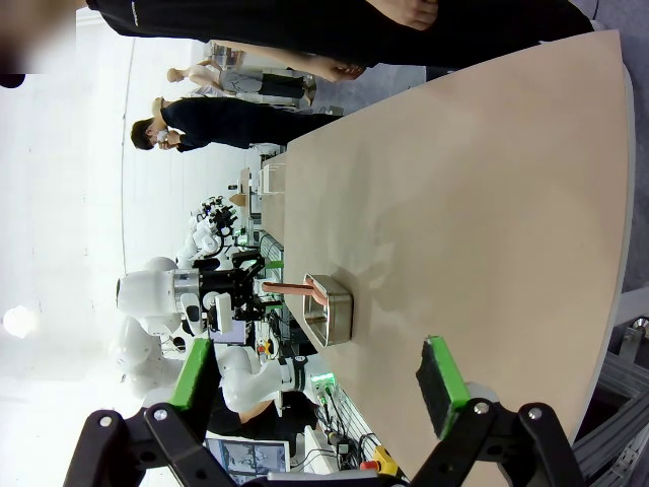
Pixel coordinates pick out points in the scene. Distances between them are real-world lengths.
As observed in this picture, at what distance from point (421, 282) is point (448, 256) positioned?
7.1cm

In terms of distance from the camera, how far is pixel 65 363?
4.302m

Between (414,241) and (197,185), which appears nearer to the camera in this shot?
(414,241)

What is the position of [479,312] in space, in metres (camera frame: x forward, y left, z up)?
(0.384, -0.171, -0.071)

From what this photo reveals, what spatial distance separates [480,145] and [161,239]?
497.6 centimetres

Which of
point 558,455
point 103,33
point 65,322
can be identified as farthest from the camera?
point 65,322

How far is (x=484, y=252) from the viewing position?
1.233 feet

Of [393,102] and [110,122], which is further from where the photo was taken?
[110,122]

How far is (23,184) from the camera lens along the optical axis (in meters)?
3.725

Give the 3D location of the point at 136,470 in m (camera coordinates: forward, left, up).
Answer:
(0.085, 0.057, -0.066)

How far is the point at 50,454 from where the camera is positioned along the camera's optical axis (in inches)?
116.15

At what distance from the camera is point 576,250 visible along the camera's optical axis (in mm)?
260

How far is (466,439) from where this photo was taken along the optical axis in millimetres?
83

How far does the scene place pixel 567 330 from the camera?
0.267 m

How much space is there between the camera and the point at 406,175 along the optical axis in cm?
52.9

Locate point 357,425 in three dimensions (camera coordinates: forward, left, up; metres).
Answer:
(1.076, -0.098, -0.561)

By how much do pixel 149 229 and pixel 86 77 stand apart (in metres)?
2.361

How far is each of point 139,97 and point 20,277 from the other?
3.048 m

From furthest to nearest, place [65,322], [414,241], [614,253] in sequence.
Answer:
1. [65,322]
2. [414,241]
3. [614,253]

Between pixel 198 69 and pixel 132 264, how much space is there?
2734mm

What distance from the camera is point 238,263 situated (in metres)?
0.727

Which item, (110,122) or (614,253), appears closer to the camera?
(614,253)

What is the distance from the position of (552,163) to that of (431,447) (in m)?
0.407
